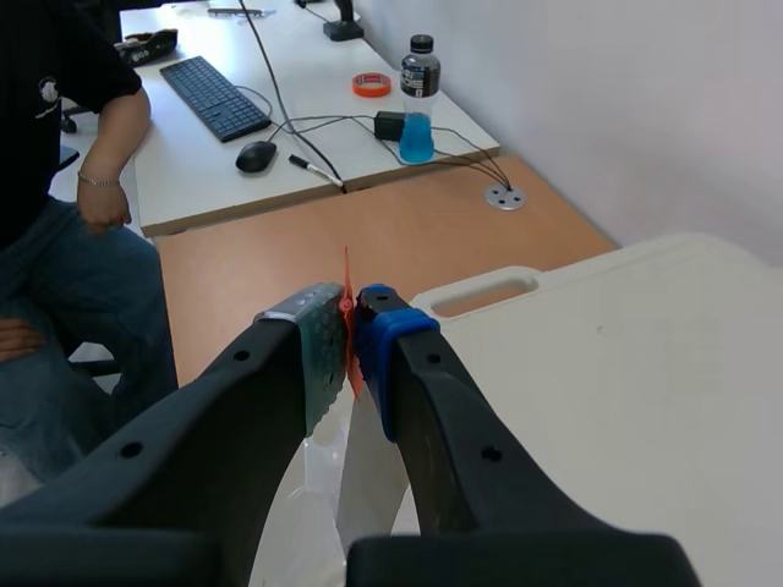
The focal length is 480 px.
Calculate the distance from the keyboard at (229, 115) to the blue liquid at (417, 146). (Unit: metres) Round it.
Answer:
Roughly 0.41 meters
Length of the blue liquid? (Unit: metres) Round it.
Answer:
Roughly 0.09 meters
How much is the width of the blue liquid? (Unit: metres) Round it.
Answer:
Roughly 0.06 meters
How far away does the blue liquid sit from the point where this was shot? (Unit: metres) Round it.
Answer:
Roughly 0.90 meters
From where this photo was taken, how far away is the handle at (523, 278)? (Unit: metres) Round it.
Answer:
Roughly 0.43 meters
